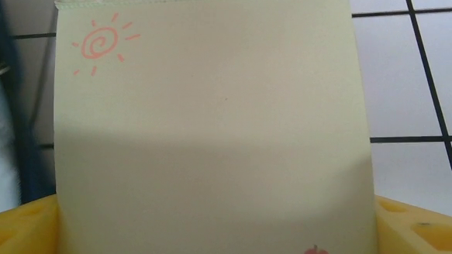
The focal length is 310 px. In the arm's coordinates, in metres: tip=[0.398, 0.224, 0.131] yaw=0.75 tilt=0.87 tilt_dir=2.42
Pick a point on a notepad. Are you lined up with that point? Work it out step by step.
Notepad: at (204, 104)
Going straight down, the gripper lands at: (210, 212)
Offset right in the image ~ 0.002 m
Offset up in the image ~ 0.026 m
Image right, in the arm's axes = (cos(yaw), sin(yaw)) = (cos(0.75), sin(0.75)) = (0.732, 0.682)
Image up, in the arm's axes = (-sin(yaw), cos(yaw)) = (-0.682, 0.732)
Move = offset right * image right + offset up * image up = 0.002 * (0.732, 0.682) + 0.026 * (-0.682, 0.732) = (-0.016, 0.020) m
Target = tip + move = (0.398, 0.224) + (-0.016, 0.020) = (0.382, 0.244) m
Distance to move = sqrt((-0.016)**2 + 0.020**2) = 0.026 m
Lined up (within 0.02 m)? 0.026 >= 0.02, so no
